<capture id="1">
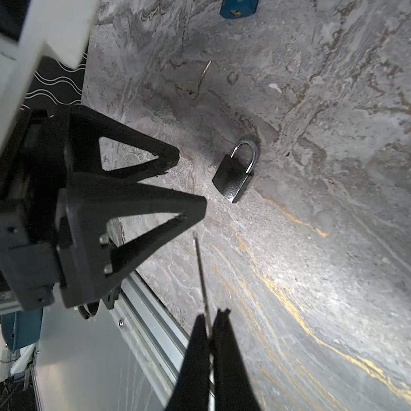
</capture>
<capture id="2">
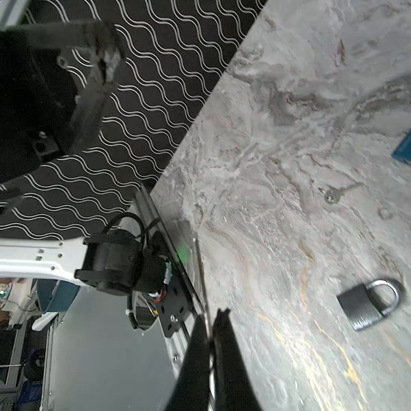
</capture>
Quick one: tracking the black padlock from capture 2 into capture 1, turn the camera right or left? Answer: Left.
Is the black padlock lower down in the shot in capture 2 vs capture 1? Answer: Yes.
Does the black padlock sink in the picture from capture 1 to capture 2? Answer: Yes.
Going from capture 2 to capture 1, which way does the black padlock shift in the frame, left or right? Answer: Left.
